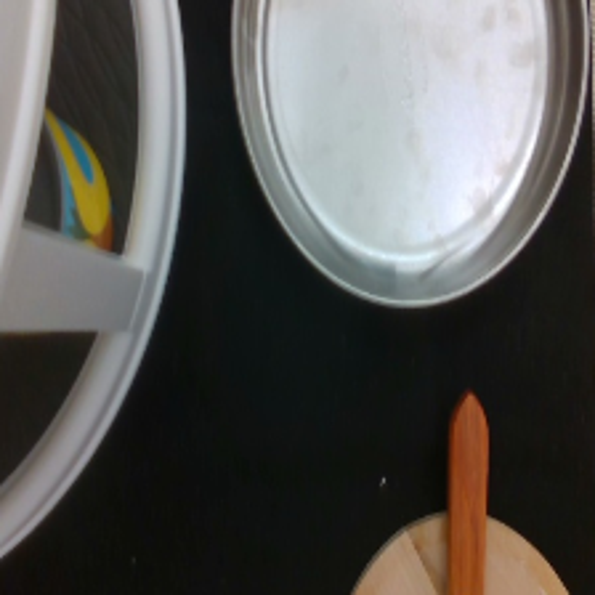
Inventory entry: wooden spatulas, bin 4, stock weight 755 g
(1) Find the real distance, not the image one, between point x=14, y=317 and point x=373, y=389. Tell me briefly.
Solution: Somewhere around 177 millimeters.
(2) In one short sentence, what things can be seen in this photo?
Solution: A shiny metal pan, a white curved frame, a colourful patterned object and a reddish-brown wooden stick on a pale round wooden piece are on a black surface.
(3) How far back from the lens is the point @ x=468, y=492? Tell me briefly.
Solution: The point @ x=468, y=492 sits about 304 millimeters away.
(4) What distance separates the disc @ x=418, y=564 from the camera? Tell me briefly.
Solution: The camera is 311 millimeters from the disc @ x=418, y=564.
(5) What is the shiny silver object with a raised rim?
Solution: A round metal pan or tray
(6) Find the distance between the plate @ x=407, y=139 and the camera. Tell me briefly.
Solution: 316 millimeters from the camera.
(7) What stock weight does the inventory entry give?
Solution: 755 g
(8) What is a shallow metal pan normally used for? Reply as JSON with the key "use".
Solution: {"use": "baking or serving food"}
